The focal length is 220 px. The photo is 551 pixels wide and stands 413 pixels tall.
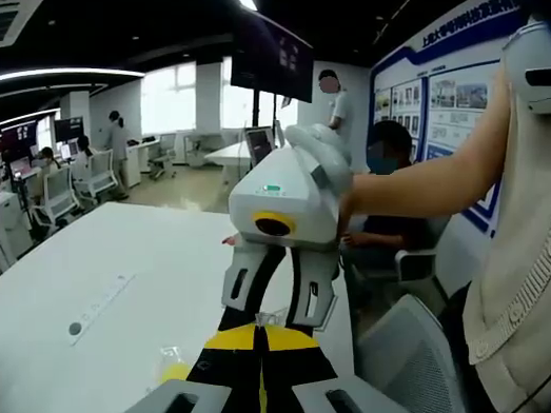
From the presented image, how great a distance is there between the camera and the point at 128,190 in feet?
11.430

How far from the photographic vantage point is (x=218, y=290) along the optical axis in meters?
0.509

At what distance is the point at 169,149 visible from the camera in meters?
4.425

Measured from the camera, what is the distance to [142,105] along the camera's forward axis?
14.956 feet

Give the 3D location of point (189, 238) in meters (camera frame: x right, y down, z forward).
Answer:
(-0.295, 0.108, 0.720)

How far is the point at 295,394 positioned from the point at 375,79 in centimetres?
465.2

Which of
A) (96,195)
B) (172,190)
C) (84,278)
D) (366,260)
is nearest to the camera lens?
(84,278)

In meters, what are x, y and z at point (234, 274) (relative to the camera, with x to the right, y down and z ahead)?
(-0.034, 0.056, 0.177)

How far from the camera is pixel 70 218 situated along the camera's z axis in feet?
6.289

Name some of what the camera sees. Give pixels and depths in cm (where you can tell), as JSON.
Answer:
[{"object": "thin strip", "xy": [99, 308], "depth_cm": 37.7}, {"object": "crinkled bag", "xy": [271, 314]}]

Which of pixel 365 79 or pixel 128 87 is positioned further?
pixel 128 87

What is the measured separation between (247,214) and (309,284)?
0.076 metres

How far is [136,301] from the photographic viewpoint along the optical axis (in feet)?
1.399

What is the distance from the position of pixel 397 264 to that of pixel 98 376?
1206mm

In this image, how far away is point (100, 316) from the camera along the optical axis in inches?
13.95

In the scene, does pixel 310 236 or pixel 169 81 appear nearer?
pixel 310 236

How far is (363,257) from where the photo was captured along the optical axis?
115.7 centimetres

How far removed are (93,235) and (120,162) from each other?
3078 millimetres
